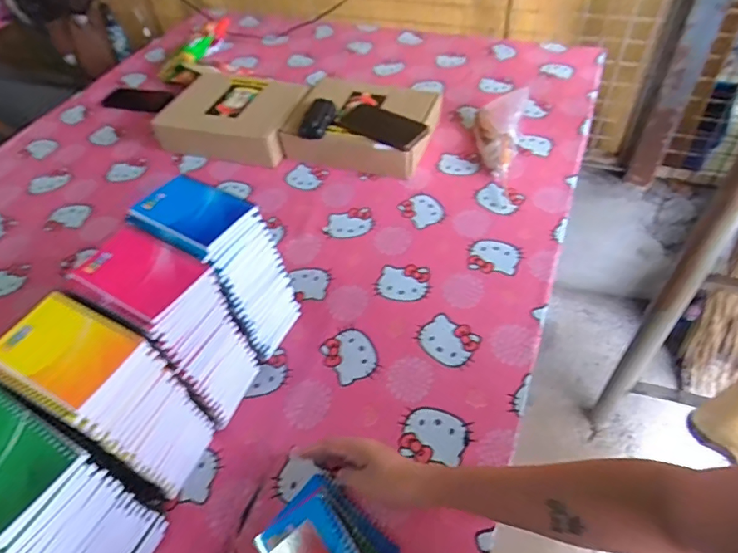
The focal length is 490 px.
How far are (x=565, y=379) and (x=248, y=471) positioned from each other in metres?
1.34

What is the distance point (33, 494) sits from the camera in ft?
1.24

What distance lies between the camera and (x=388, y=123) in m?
0.99

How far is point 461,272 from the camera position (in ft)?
2.59

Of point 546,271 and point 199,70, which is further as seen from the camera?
point 199,70

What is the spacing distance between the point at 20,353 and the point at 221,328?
0.20 metres

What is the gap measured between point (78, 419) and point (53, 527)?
89 mm

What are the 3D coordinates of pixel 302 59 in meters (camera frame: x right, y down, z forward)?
(-0.187, -0.608, 1.375)

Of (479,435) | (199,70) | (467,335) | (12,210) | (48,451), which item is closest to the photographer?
(48,451)

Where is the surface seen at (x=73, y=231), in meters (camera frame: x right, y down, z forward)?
(-0.563, -0.086, 0.937)

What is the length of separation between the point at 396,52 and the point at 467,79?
29.8cm

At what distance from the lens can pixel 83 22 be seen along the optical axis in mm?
1805

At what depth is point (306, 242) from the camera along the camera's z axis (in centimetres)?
85.2

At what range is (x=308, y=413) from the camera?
64.4 centimetres

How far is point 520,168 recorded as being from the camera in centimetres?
95.0

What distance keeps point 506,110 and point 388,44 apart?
519mm

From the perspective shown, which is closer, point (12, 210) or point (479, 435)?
point (479, 435)

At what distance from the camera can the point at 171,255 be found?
1.706 feet

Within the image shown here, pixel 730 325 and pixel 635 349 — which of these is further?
pixel 730 325

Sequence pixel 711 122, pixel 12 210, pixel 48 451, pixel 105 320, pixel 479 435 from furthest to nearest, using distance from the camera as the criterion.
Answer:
1. pixel 711 122
2. pixel 12 210
3. pixel 479 435
4. pixel 105 320
5. pixel 48 451

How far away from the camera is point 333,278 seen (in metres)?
0.80

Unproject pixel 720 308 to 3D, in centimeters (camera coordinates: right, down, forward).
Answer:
(118.3, 10.8, 165.1)

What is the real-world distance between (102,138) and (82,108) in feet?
0.57
